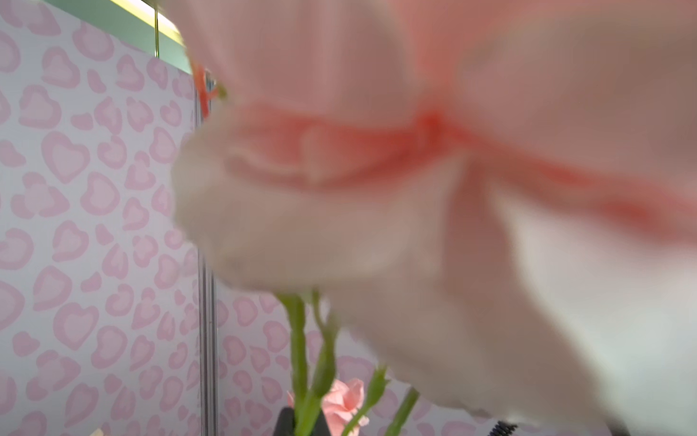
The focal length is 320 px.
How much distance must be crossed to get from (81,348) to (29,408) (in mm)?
100

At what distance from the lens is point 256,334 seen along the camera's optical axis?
73.7 cm

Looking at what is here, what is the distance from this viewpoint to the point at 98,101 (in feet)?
1.711

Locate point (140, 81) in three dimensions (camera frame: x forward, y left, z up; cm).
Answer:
(60.2, 41.7, 25.4)

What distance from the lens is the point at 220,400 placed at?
0.766 metres

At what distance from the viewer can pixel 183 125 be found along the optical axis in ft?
2.322

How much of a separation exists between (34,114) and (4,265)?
216 mm

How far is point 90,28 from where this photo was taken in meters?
0.511

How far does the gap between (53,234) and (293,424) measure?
58.9 centimetres

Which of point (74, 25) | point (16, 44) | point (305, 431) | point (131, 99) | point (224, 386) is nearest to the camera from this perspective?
point (305, 431)

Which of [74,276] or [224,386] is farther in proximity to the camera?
[224,386]

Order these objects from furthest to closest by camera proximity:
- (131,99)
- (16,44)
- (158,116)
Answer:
1. (158,116)
2. (131,99)
3. (16,44)

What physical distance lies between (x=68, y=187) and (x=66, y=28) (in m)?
0.240

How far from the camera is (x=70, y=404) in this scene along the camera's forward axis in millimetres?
458

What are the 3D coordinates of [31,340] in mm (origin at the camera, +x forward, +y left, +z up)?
(410, 485, -176)

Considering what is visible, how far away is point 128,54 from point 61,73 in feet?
0.458

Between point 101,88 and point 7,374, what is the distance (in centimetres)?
45.7

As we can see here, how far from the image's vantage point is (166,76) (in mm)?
662

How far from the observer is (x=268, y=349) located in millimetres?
729

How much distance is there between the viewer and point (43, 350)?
0.423 meters

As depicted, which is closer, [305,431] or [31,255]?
[305,431]

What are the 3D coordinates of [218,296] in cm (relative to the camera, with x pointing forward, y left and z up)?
(76.4, 33.5, -18.7)

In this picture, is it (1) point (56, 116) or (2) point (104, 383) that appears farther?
(2) point (104, 383)
